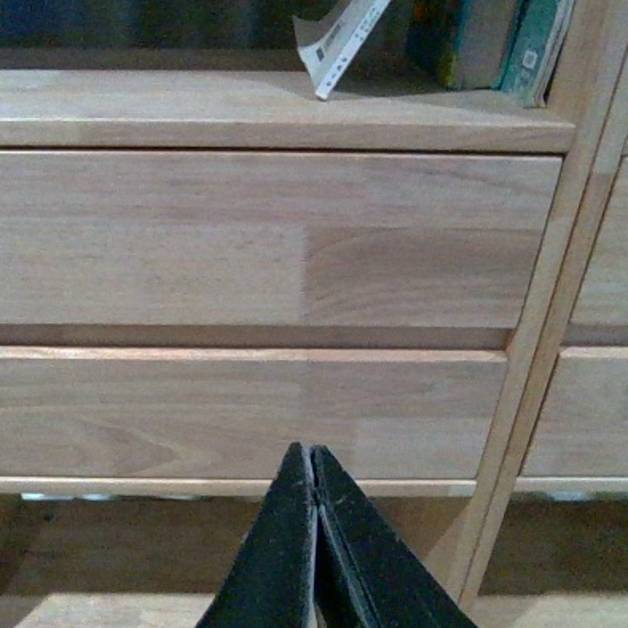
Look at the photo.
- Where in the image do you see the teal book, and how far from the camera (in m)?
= (x=542, y=24), 0.420 metres
